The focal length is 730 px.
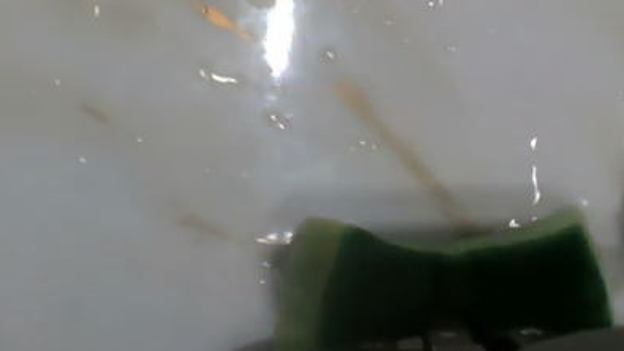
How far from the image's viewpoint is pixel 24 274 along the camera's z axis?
0.747ft

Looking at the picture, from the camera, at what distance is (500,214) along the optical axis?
23.1 centimetres

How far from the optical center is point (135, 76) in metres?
0.225

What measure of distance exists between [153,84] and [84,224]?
0.157 ft

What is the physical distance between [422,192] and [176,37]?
0.091 m

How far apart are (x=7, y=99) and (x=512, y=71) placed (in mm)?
156

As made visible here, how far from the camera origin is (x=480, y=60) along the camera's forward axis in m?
0.228

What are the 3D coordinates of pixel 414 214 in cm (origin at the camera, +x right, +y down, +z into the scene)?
(3.3, 1.3, 23.0)

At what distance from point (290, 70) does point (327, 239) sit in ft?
0.177

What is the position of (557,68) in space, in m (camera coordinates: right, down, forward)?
(0.079, -0.034, 0.229)

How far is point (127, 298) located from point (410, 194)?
94mm

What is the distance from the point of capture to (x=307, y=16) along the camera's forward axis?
0.226 m

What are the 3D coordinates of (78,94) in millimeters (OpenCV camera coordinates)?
(-71, -25, 225)

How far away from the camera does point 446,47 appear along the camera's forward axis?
0.747 feet

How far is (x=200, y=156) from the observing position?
22.7 centimetres

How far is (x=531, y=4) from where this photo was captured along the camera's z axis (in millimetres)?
228

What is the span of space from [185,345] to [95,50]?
9.5 cm

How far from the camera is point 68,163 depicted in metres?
0.226
